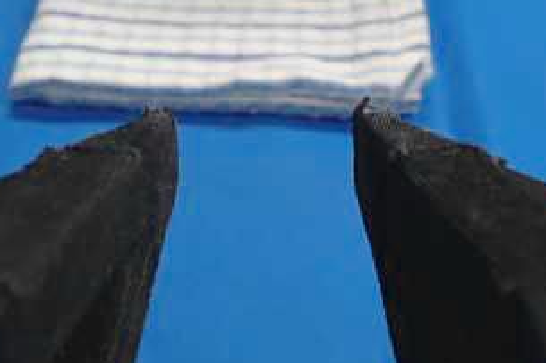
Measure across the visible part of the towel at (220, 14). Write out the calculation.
True span: about 18.5 cm
Endpoints: (36, 11), (426, 18)
Apparent span = sqrt((426 - 36)^2 + (18 - 11)^2) = 390 px
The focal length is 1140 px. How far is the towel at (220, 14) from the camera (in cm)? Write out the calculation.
Distance from the camera = focal length * true span / apparent span = 1140 * 18.5 / 390 = 54.1 cm
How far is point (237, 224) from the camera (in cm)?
45.7
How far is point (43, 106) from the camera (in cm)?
50.9
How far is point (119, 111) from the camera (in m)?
0.507
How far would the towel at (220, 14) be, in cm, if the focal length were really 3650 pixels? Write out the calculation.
Distance from the camera = focal length * true span / apparent span = 3650 * 18.5 / 390 = 173.1 cm
